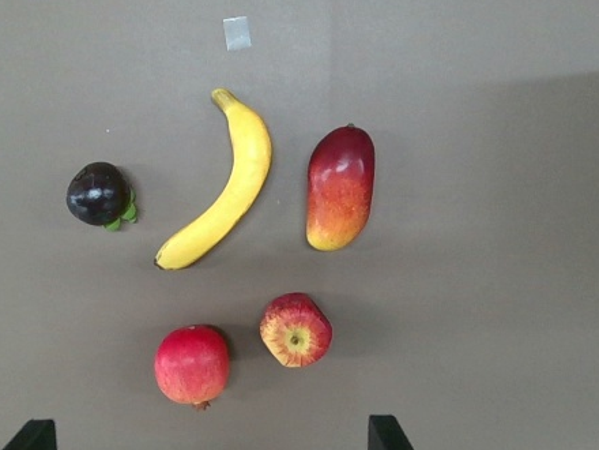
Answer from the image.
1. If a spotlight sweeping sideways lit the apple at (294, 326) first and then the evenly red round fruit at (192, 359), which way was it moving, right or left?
Left
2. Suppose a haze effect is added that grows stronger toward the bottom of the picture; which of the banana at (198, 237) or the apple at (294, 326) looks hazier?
The apple
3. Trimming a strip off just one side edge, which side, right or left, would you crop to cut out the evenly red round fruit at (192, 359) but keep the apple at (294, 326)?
Left
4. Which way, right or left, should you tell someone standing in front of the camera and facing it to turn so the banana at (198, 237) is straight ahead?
Right
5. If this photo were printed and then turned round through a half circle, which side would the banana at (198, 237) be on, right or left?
Right
